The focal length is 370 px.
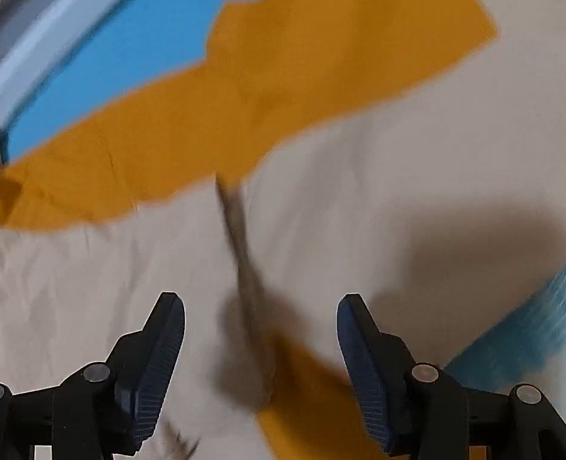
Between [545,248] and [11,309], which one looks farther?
[11,309]

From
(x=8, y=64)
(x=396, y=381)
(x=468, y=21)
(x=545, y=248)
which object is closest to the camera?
(x=396, y=381)

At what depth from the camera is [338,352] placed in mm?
150

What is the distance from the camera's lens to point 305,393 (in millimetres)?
153

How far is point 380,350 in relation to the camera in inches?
3.52

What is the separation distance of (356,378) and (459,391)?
1.26 inches

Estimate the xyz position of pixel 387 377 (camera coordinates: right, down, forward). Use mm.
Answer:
(25, 35, 80)

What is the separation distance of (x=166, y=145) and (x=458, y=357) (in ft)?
0.691

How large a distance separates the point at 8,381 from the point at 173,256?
187 millimetres

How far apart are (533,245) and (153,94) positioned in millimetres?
262

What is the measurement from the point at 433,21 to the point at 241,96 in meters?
0.131

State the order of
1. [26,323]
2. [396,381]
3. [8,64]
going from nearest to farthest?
[396,381]
[26,323]
[8,64]

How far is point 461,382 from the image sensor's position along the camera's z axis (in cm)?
14.4

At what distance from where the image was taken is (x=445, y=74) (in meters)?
0.182

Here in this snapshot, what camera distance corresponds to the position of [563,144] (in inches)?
5.87

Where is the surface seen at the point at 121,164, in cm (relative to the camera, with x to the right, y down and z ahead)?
(-11.2, -4.5, 23.8)

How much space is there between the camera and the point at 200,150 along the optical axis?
8.65 inches

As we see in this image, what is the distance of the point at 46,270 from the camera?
23.2 cm

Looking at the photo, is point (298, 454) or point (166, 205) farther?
point (166, 205)

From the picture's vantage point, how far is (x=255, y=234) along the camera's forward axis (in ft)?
0.603

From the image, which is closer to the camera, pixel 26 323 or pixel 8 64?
pixel 26 323

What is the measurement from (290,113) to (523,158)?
124mm

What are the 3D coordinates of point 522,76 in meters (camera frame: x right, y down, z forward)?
(0.140, -0.085, 0.167)
